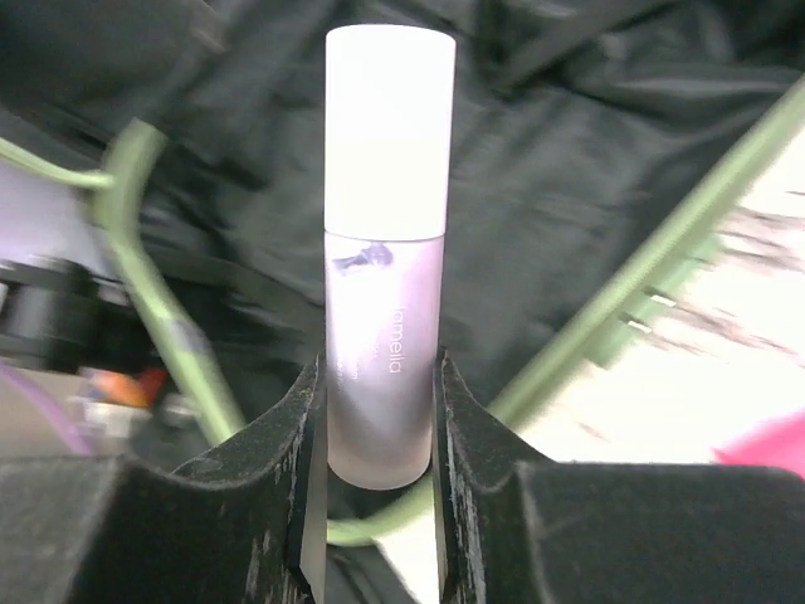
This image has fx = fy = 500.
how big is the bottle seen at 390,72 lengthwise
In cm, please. About 11.3 centimeters
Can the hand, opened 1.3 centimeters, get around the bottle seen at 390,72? No
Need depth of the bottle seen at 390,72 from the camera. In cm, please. About 10.2 centimeters
